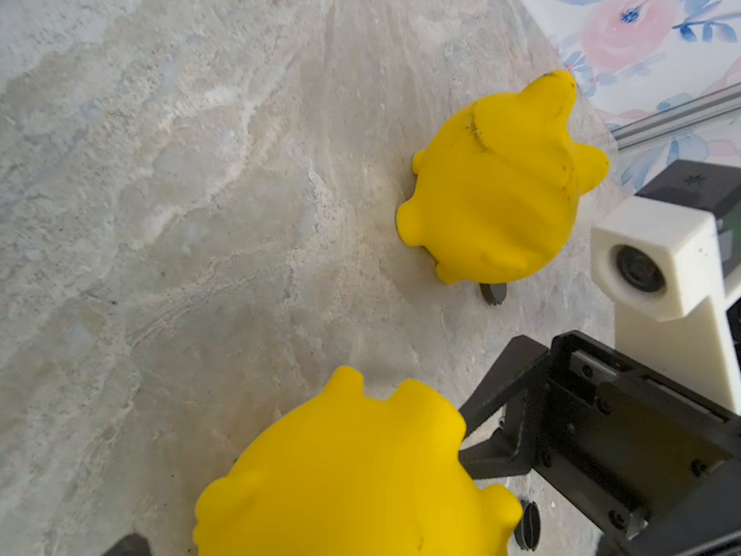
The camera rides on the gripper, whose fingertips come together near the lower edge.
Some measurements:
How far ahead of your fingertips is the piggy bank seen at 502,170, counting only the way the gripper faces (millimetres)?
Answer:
192
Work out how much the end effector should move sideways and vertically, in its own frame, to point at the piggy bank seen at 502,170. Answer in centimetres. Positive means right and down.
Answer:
(7.0, -2.9)
